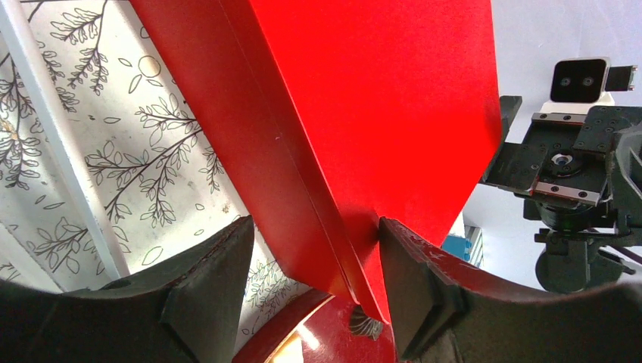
Determine whether the point at 463,45 is positioned farther from the camera than the point at 226,221. Format: JSON
Answer: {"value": true}
What depth does the camera see the point at 347,178 at (inches)? Format: JSON
Answer: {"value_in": 5.3}
How much distance separates the camera from the point at 562,122 (inches)? Format: JSON
Answer: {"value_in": 12.1}
What's the z-distance of the point at 327,43 from the camera (inches)? Format: JSON
Answer: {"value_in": 4.9}
What is the distance between the camera and the point at 160,90 (inches)? Format: JSON
Answer: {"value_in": 5.5}
